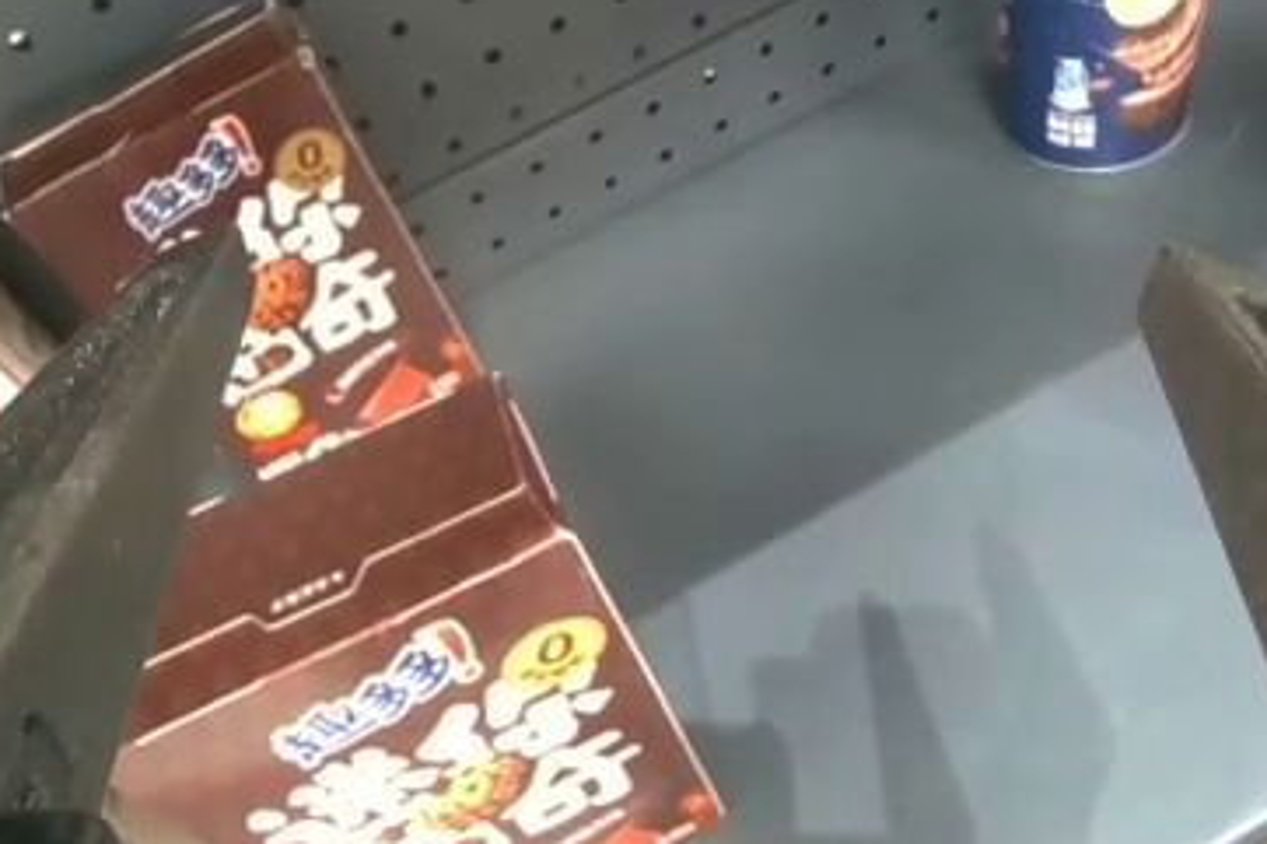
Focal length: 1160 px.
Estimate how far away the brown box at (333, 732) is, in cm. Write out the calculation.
True size ~ 8.6 cm
Endpoints: (175, 814), (604, 592)
Size in the image = sqrt((604 - 175)**2 + (814 - 592)**2) = 483 px
Depth = focal length * true size / size in the image = 1160 * 8.6 / 483 = 20.7 cm
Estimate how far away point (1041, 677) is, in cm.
31.2
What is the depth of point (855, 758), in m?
0.310
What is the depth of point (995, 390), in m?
0.373
